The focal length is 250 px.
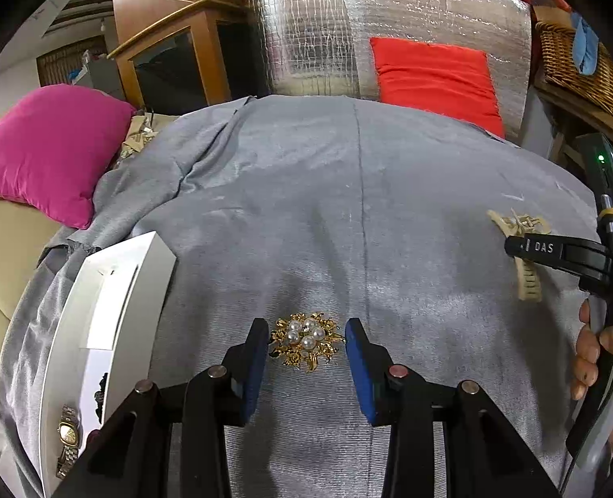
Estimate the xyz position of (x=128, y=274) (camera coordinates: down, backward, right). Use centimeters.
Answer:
(2.5, -22.0, -19.6)

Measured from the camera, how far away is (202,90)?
2.035 feet

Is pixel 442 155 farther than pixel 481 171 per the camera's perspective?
Yes

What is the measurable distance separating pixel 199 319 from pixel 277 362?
0.258 ft

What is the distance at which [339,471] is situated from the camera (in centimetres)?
10.0

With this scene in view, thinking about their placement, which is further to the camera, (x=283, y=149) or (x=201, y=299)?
(x=283, y=149)

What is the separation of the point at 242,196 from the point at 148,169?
0.219m

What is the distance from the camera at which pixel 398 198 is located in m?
0.294

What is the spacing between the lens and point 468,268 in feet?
0.654

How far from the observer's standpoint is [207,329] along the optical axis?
181 mm

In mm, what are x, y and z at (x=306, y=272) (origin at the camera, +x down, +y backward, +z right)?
(19, -204, 0)

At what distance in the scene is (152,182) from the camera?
36.9 centimetres

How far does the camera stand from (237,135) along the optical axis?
0.422 metres

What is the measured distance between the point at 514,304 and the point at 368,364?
0.186 metres

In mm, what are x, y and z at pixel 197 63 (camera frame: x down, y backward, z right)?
(-576, -548, -330)

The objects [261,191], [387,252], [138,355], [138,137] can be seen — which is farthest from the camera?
[138,137]

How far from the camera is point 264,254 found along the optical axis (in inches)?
9.11

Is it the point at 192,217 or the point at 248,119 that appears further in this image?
the point at 248,119

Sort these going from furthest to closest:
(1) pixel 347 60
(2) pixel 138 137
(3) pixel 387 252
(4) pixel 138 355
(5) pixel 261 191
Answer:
1. (1) pixel 347 60
2. (2) pixel 138 137
3. (5) pixel 261 191
4. (3) pixel 387 252
5. (4) pixel 138 355

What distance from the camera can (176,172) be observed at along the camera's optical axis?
387 mm

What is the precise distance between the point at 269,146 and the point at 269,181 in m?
0.104

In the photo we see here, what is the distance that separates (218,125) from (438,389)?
516 mm

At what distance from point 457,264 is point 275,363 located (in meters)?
0.186
